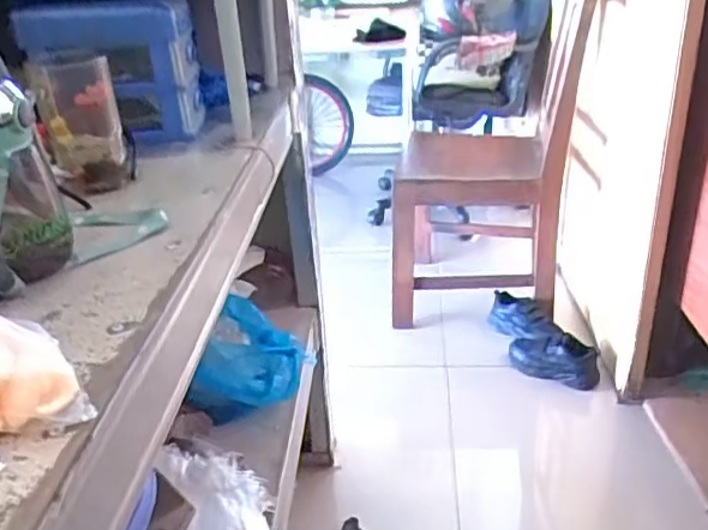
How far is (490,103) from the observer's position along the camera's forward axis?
2475 millimetres

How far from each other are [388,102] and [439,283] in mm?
857

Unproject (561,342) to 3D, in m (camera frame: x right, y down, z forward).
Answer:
(0.513, 0.192, 1.657)

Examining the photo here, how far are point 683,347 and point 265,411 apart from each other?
1149 mm

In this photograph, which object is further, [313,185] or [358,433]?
[313,185]

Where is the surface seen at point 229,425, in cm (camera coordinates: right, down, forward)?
(-17.4, 22.6, 95.5)

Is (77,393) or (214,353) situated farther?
(214,353)

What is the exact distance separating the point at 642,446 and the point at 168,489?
133.1cm

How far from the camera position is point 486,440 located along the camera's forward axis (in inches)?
75.32

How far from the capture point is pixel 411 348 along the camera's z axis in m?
1.851

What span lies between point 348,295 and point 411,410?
1.188ft

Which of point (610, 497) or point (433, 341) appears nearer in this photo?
point (610, 497)

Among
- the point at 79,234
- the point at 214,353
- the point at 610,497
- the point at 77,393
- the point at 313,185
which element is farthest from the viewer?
the point at 313,185

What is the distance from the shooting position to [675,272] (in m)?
1.546

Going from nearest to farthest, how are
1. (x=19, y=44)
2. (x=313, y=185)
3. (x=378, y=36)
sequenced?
(x=19, y=44)
(x=378, y=36)
(x=313, y=185)

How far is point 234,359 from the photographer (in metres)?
0.927

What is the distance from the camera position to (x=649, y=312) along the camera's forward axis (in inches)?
61.23

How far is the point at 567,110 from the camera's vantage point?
1.720 m

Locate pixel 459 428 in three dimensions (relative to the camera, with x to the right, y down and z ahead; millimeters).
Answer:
(296, 462, 1889)

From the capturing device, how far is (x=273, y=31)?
3.360 ft

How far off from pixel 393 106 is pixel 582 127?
29.95 inches

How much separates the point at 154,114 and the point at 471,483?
4.950 feet

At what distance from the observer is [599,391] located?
1606 millimetres
